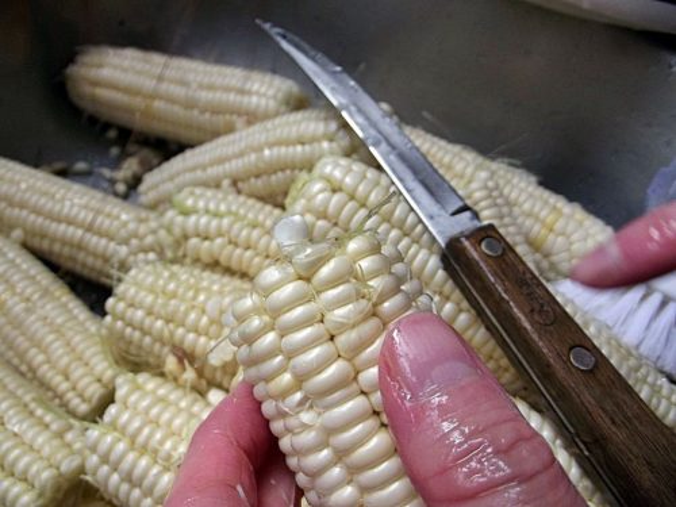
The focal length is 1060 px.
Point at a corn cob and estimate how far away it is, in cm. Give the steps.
Position in the image: (175, 92)
Edges: (66, 81), (299, 106)
Size in pixels = √((299 − 66)² + (106 − 81)²) = 234 px
Actual size ≈ 15.5 cm
Depth = focal length × actual size ÷ size in pixels = 1060 × 15.5 ÷ 234 = 70.2 cm
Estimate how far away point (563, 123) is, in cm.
62.6
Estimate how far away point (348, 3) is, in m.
0.675
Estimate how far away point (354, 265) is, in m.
0.400
